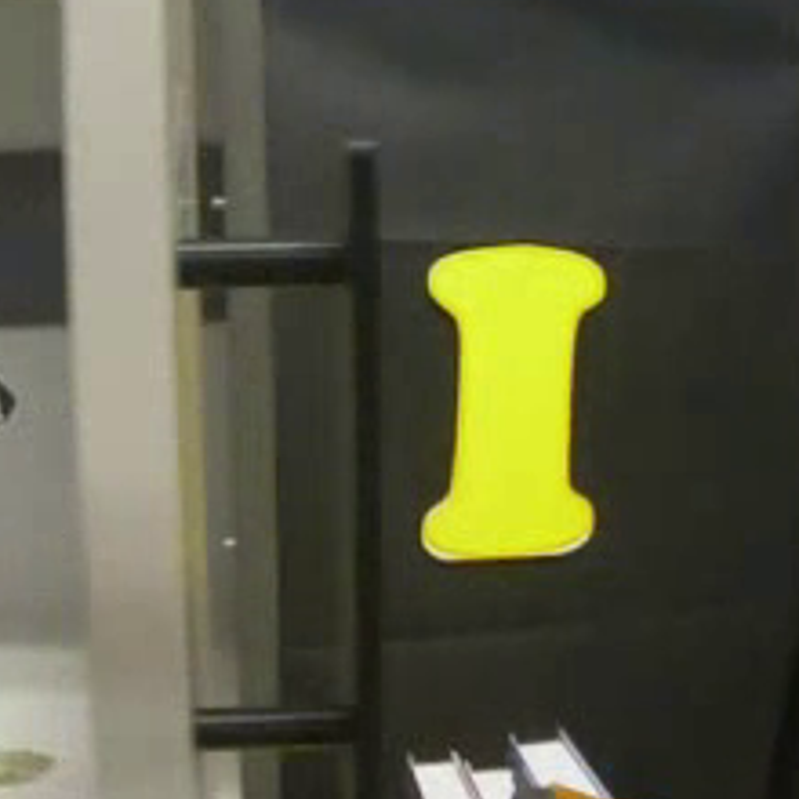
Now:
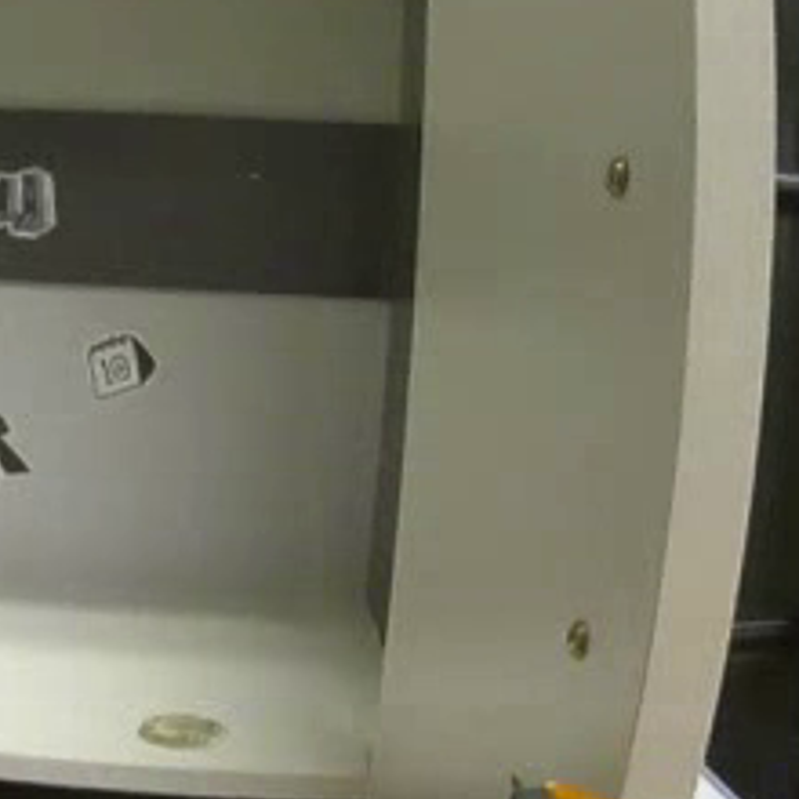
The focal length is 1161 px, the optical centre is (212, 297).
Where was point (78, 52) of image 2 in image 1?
out of view
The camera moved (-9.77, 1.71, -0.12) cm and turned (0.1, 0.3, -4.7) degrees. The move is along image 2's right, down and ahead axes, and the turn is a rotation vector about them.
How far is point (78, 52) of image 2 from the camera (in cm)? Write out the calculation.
In image 1: out of view, so can't triangulate
Depth by eye ≈ 73.9 cm
